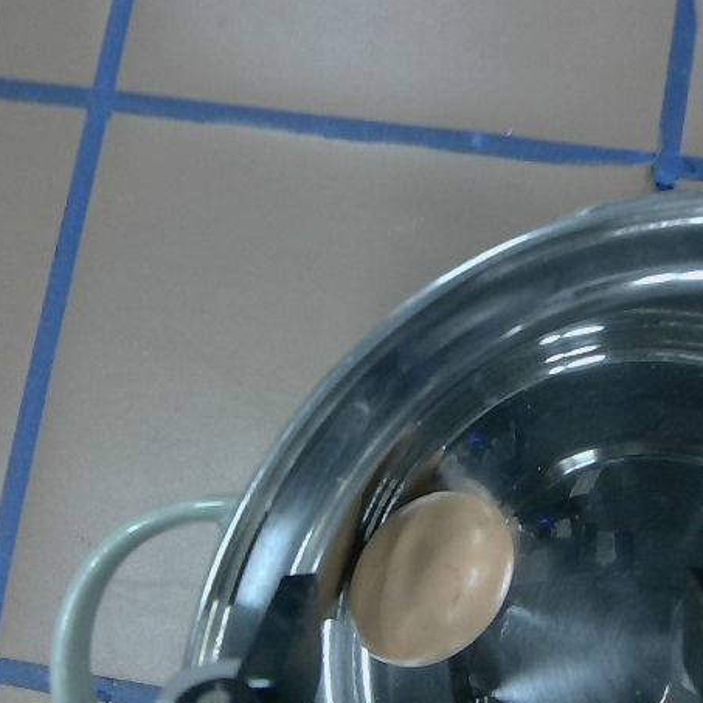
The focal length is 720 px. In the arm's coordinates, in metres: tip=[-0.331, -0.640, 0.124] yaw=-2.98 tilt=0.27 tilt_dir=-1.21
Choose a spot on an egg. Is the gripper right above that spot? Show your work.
Egg: pixel (432, 574)
Where the gripper would land: (494, 567)
Offset right in the image ≈ -0.017 m
Offset up in the image ≈ -0.001 m
Image right, in the arm's axes = (cos(yaw), sin(yaw)) = (cos(-2.98), sin(-2.98)) = (-0.987, -0.161)
Image up, in the arm's axes = (-sin(yaw), cos(yaw)) = (0.161, -0.987)
Move = offset right × image right + offset up × image up = -0.017 × (-0.987, -0.161) + (-0.001) × (0.161, -0.987) = (0.017, 0.004) m
Goal = tip + move = (-0.331, -0.640) + (0.017, 0.004) = (-0.314, -0.636) m
Distance to move = √(0.017² + 0.004²) = 0.017 m
Lined up (within 0.02 m)? 0.017 < 0.02, so yes
